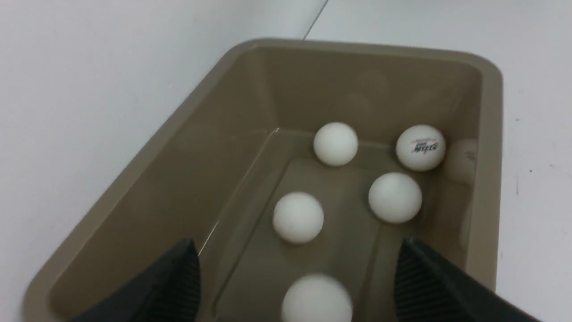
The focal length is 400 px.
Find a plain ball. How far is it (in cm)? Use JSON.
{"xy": [336, 137], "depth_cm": 35.4}
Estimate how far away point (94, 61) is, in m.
0.217
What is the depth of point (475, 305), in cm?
8.0
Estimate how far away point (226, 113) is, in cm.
34.1
